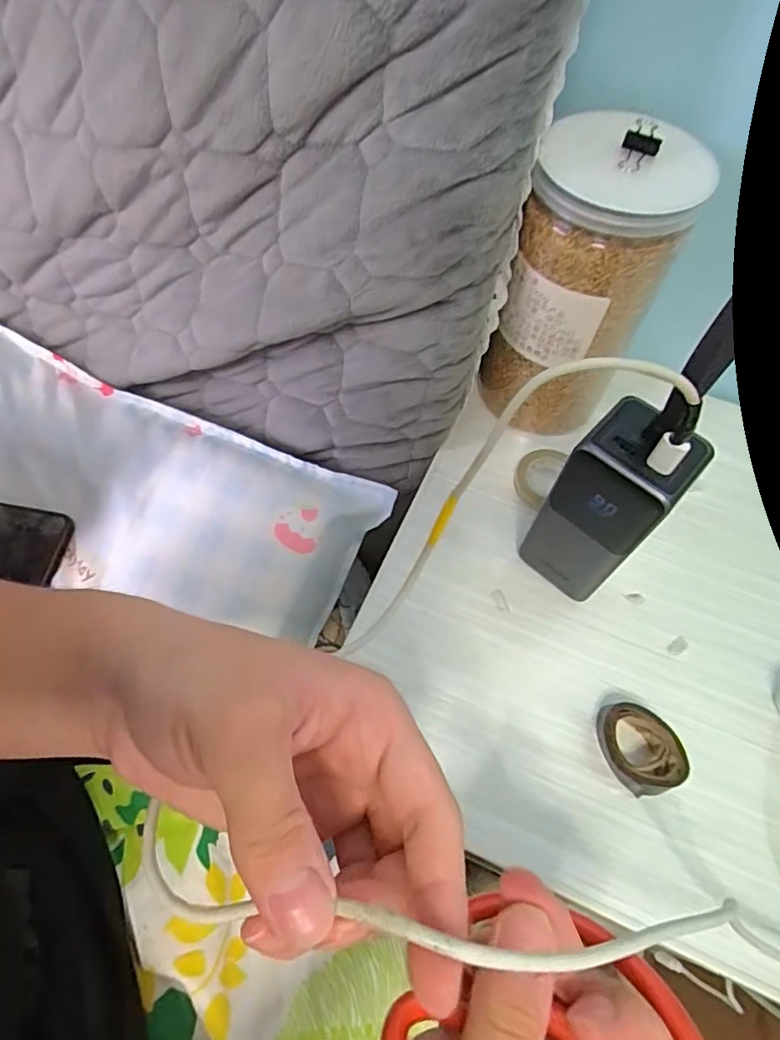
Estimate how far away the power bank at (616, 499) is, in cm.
32.6
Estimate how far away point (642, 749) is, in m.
0.31
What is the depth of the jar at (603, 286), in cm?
36.5
